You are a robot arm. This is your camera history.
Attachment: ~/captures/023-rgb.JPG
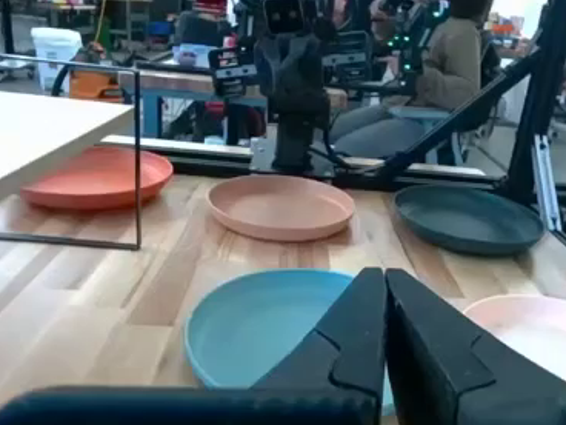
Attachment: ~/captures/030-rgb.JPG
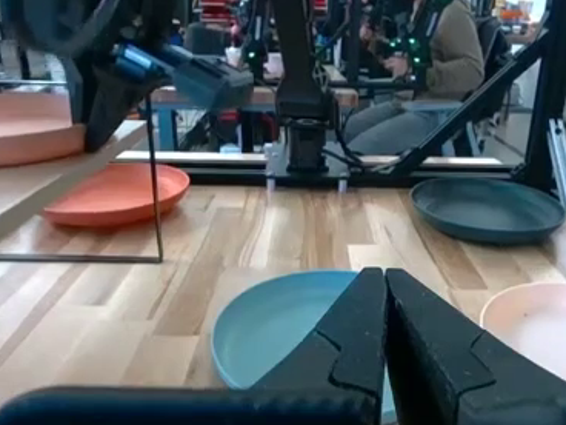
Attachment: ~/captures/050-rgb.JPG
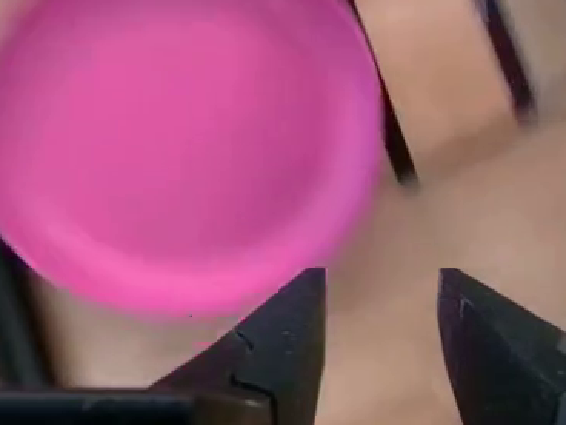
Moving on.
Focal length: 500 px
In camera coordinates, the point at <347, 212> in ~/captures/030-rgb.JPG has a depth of 66.0 centimeters.
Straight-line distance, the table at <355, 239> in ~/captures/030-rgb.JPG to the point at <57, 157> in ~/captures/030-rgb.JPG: 33.3 centimeters.
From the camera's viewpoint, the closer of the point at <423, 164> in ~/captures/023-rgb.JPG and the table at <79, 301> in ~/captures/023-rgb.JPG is the table at <79, 301> in ~/captures/023-rgb.JPG.
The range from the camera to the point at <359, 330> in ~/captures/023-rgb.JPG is 7.3 centimeters.
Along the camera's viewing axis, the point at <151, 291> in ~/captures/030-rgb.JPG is 48.5 centimeters out.
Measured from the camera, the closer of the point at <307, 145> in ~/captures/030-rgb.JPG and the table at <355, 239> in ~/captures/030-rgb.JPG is the table at <355, 239> in ~/captures/030-rgb.JPG.
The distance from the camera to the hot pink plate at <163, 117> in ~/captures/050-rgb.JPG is 27.0 centimeters.
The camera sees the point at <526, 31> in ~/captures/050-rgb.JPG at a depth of 28.5 centimeters.
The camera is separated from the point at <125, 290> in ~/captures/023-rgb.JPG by 46.3 centimeters.
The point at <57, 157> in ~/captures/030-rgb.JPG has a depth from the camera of 36.2 centimeters.
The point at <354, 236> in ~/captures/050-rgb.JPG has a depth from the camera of 27.5 centimeters.
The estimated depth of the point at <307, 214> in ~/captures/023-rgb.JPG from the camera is 65.2 centimeters.
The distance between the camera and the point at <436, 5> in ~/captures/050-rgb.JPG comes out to 28.6 centimeters.
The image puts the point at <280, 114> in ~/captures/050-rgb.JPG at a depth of 26.9 centimeters.
